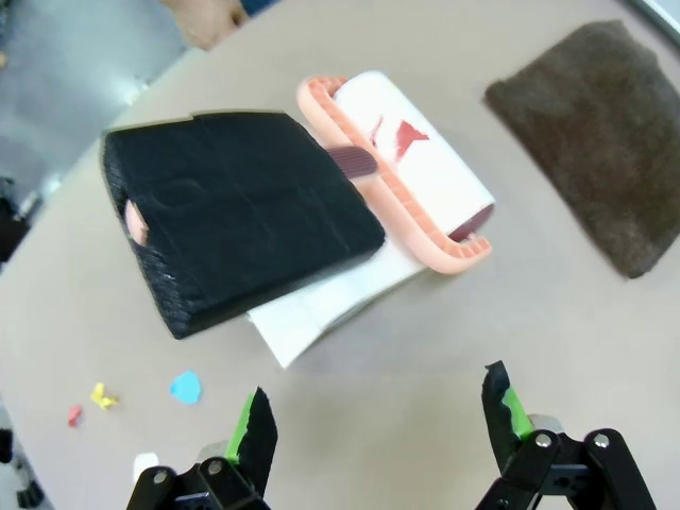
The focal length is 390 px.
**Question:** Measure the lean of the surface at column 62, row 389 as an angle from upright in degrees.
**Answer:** ~90 deg

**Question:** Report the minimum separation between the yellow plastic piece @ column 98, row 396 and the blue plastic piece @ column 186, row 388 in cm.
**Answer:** ~5.7 cm

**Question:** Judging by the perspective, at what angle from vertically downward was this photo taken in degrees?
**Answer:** ~13 deg

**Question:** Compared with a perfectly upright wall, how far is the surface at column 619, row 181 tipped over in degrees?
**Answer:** ~87 deg

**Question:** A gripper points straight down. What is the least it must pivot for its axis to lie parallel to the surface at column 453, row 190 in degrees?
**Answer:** ~79 deg

